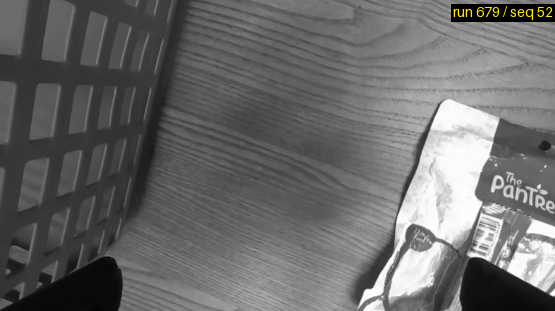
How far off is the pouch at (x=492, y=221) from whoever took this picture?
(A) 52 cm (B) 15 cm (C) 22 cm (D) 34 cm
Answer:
(C)
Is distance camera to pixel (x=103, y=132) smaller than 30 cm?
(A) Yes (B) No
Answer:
(A)
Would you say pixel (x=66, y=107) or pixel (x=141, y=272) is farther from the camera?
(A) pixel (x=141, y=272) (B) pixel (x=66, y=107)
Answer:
(A)
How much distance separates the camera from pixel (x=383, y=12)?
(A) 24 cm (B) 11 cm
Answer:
(A)
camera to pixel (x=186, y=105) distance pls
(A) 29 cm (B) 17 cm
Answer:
(A)
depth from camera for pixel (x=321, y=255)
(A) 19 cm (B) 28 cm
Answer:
(B)
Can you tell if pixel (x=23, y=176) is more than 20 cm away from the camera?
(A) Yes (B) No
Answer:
(B)
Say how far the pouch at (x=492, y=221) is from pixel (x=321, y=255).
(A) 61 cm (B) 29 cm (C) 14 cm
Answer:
(C)
